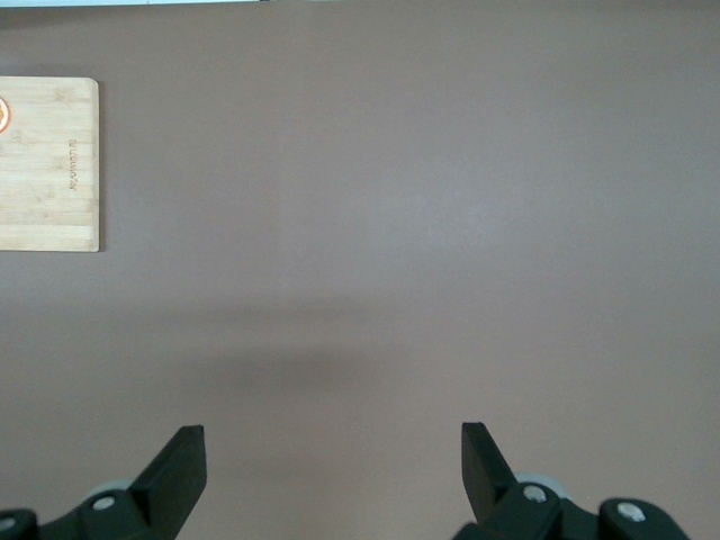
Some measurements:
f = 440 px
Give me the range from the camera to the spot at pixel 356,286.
60.9 cm
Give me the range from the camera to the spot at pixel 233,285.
61.4 cm
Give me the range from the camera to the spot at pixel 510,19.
58.5 cm
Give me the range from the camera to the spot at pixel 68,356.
62.6 cm
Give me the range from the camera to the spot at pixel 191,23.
60.0 cm
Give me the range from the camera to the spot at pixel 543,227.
59.7 cm
